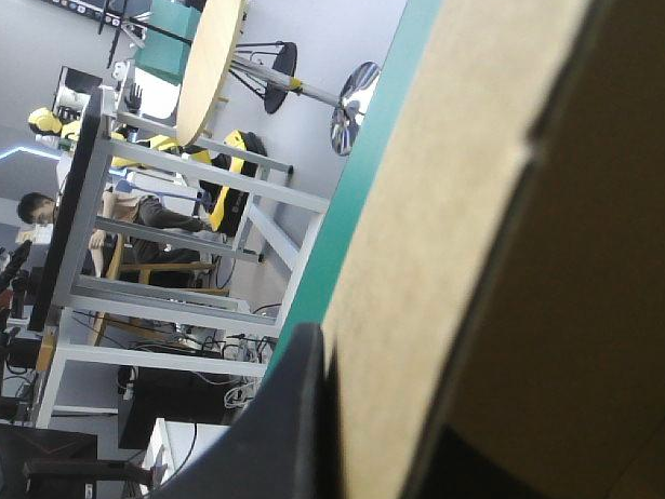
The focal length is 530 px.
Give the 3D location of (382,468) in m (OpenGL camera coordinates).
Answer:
(0.006, -0.027, -0.067)

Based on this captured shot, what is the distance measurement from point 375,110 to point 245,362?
198.2 centimetres

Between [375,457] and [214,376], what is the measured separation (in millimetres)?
2730

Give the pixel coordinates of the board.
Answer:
(476,206)

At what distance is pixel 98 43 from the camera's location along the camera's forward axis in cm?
463.2

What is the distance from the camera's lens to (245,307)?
10.576 feet

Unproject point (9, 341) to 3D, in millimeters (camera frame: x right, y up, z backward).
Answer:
(-1457, -415, -2457)

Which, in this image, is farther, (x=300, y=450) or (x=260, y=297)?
(x=260, y=297)

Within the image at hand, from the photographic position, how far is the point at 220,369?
7.540ft

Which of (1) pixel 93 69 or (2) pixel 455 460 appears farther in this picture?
(1) pixel 93 69

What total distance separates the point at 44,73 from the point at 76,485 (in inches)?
156.11

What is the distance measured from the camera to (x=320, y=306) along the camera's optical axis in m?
0.546

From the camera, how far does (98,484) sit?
1.793 meters

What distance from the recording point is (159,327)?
4031 mm

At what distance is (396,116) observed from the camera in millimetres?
500

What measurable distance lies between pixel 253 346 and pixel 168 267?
1910 millimetres

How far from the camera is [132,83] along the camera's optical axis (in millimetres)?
4201

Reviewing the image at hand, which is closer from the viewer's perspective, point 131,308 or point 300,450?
point 300,450
